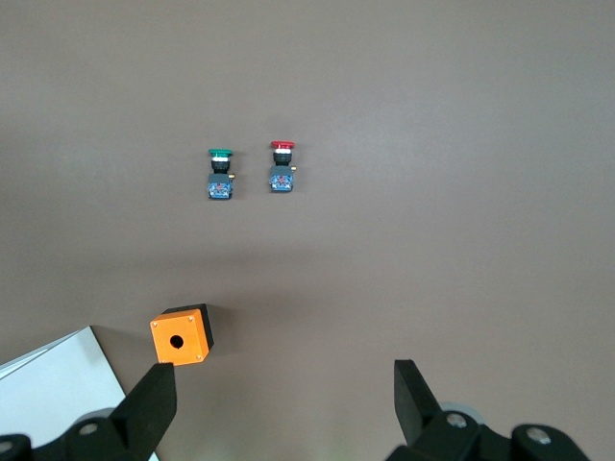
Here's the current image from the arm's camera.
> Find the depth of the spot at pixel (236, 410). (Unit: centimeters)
approximately 66.4 cm
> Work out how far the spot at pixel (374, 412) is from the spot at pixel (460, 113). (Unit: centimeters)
approximately 52.9 cm
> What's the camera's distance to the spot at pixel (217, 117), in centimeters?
approximately 60.1 cm
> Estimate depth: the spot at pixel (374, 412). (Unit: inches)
approximately 25.9 in
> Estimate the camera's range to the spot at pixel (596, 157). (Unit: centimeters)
approximately 59.0 cm
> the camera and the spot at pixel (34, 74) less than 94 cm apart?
yes
